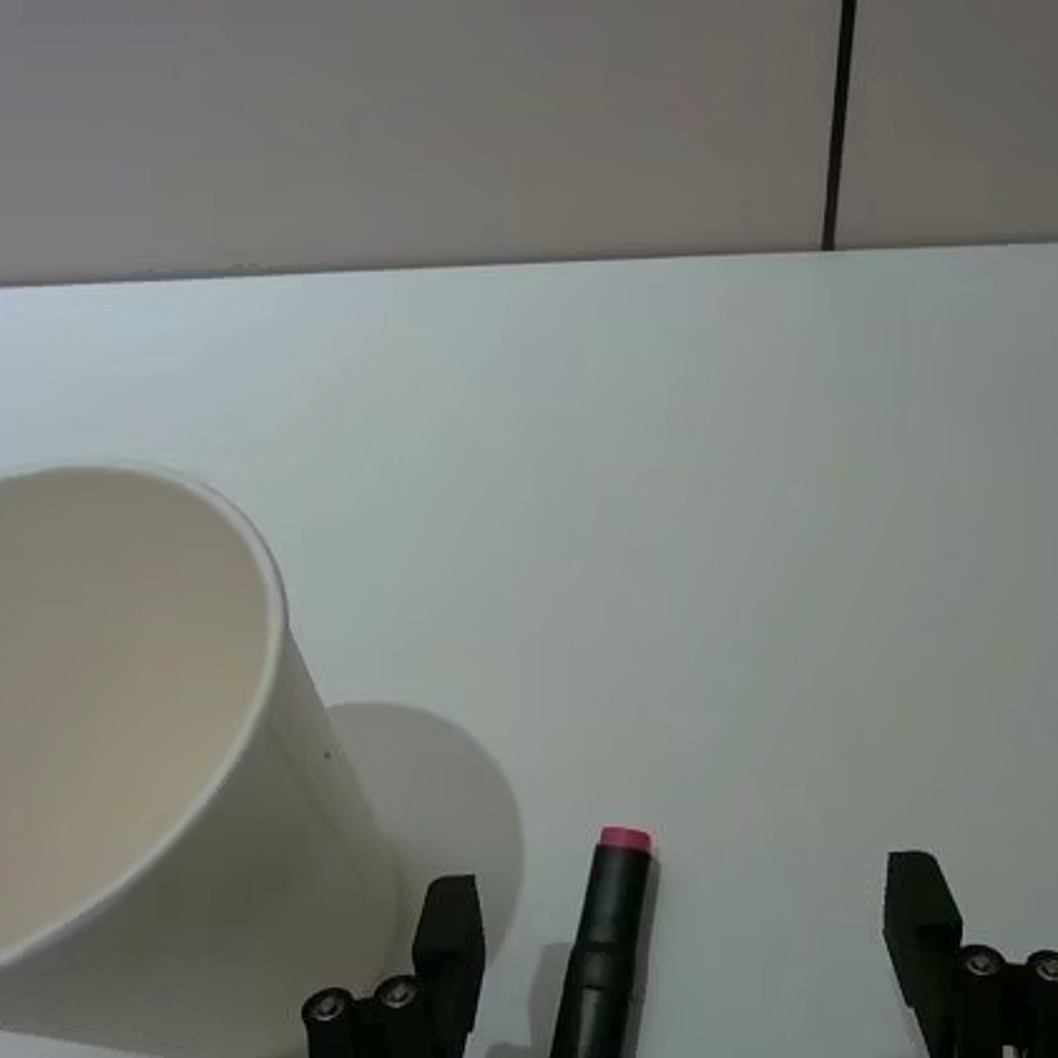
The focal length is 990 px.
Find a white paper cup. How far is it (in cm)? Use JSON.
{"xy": [144, 905], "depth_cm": 13.6}
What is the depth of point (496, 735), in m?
0.28
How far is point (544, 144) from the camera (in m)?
0.34
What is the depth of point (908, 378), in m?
0.34
